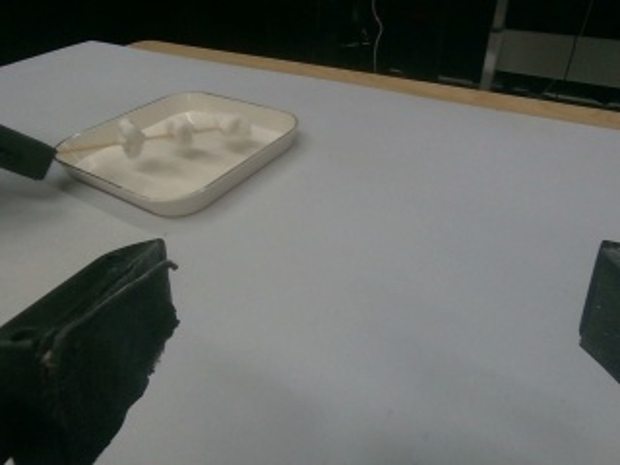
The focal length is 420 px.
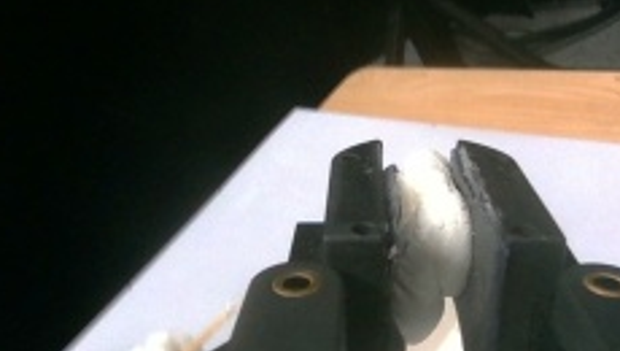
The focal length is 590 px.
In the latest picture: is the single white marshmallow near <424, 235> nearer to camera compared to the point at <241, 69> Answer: yep
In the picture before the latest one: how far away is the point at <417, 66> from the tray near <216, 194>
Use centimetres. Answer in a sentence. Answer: The 3D distance between the tray near <216, 194> and the point at <417, 66> comes to 167.4 cm.
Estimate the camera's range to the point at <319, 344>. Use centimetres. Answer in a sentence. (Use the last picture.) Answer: By my estimate, the point at <319, 344> is 6.2 cm from the camera.
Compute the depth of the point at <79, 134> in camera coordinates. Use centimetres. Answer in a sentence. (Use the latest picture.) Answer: The point at <79, 134> lies at roughly 100.2 cm from the camera.
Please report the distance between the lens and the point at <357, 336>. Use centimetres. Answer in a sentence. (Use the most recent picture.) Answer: Looking through the camera, the point at <357, 336> is about 8.0 cm away.
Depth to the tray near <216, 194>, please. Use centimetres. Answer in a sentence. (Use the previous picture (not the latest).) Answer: The range from the camera to the tray near <216, 194> is 28.9 cm.
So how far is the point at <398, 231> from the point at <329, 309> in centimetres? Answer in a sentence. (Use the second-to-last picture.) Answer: The Euclidean distance from the point at <398, 231> to the point at <329, 309> measures 7.4 cm.
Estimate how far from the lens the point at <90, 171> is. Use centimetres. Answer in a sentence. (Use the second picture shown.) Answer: From where the picture was taken, the point at <90, 171> is about 102.2 cm away.
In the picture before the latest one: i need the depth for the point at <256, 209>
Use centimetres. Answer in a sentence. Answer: The camera is separated from the point at <256, 209> by 28.4 cm.
